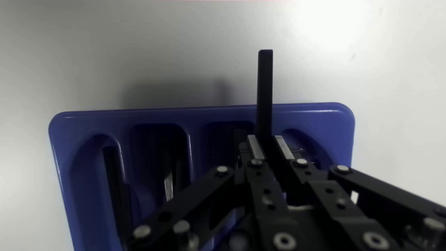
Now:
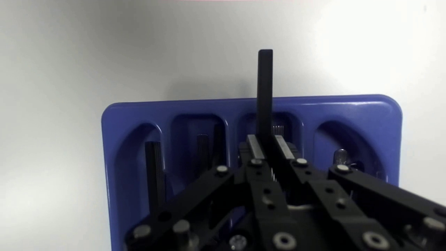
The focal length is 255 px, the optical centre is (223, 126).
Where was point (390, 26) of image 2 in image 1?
[346, 29]
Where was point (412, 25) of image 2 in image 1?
[367, 28]
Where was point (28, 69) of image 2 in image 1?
out of view
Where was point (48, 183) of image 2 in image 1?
out of view
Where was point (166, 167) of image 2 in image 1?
[126, 178]
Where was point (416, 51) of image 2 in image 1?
[369, 54]
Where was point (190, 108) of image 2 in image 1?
[148, 117]
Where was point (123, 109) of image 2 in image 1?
[73, 119]
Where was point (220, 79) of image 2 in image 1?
[179, 80]
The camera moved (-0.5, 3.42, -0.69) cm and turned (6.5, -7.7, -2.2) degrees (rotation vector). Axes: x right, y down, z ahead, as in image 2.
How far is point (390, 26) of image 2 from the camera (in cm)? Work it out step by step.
Match in image 1: (346, 29)
Lens distortion: small
Without the rotation = (346, 29) rotated by (-6.5, 7.7, 2.2) degrees = (389, 60)
Disparity in y = 60 − 26 = 34 px
Pixels from centre = 60 − 126 = -66 px
Depth = (focal length × move down − pixels from centre × move ahead) / disparity = (255 × 3.42 − (-66) × (-0.69)) / 34 = (872.1 − 45.54) / 34 = 826.56 / 34 = 24.3 cm
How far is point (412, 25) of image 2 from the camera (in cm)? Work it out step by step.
Match in image 1: (367, 28)
Lens distortion: small
Without the rotation = (367, 28) rotated by (-6.5, 7.7, 2.2) degrees = (413, 59)
Disparity in y = 59 − 25 = 34 px
Pixels from centre = 59 − 126 = -67 px
Depth = (focal length × move down − pixels from centre × move ahead) / disparity = (255 × 3.42 − (-67) × (-0.69)) / 34 = (872.1 − 46.23) / 34 = 825.87 / 34 = 24.3 cm
